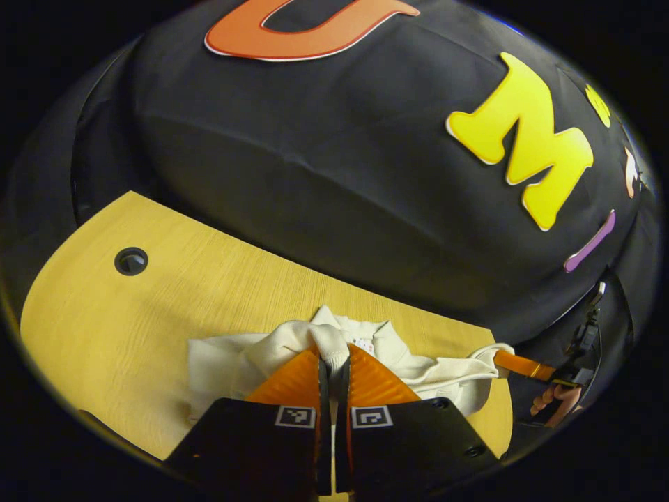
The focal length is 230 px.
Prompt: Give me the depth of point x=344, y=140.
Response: ~258 millimeters

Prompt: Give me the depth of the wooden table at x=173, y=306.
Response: ~223 millimeters

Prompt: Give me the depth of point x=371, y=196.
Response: ~312 millimeters

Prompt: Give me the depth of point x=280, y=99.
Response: ~217 millimeters

